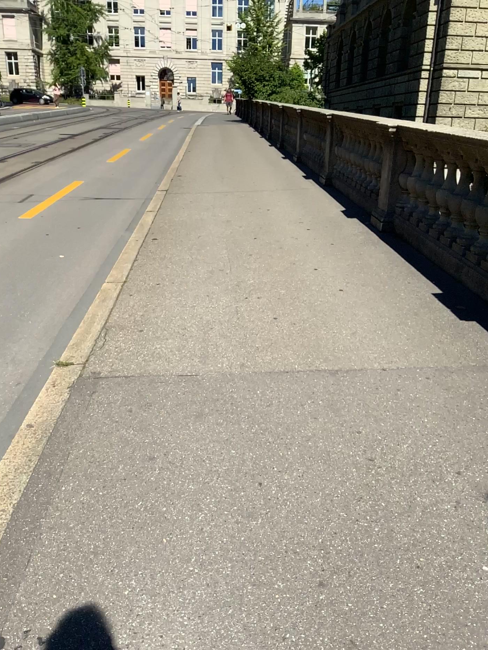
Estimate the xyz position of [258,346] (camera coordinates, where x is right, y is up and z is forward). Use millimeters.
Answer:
(84, -122, 3190)

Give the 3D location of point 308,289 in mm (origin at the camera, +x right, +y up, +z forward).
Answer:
(465, 262, 4029)

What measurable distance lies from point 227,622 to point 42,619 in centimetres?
52

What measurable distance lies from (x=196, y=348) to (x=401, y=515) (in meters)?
1.57

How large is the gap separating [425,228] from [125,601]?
4148 mm

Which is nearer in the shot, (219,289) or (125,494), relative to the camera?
(125,494)

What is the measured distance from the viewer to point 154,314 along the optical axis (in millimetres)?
3601

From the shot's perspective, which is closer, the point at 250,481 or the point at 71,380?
the point at 250,481

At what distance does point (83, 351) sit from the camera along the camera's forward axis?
3.12 metres

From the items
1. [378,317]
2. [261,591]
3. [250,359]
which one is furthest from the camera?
[378,317]

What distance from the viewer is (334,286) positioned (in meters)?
4.08

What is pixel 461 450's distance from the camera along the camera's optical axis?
226 cm

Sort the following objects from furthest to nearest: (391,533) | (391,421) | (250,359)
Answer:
(250,359)
(391,421)
(391,533)

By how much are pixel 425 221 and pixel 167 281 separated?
239 cm

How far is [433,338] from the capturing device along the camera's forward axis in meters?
3.28

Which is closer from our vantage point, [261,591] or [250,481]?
[261,591]

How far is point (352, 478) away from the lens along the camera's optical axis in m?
2.10

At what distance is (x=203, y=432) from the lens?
239 cm

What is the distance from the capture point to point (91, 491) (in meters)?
2.03

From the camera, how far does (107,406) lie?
102 inches

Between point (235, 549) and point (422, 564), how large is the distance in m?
0.58

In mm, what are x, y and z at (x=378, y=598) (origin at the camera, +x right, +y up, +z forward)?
(387, -788, 1597)

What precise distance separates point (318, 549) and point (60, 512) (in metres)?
0.90
